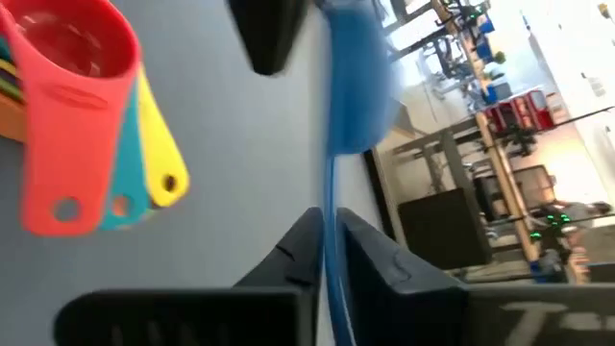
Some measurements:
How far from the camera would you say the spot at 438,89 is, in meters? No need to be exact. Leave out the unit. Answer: 3.6
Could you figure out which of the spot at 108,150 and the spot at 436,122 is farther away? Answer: spot at 436,122
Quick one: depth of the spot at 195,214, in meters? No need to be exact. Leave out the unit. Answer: 0.3
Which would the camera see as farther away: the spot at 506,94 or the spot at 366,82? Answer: spot at 506,94
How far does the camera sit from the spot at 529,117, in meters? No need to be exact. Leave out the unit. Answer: 3.1
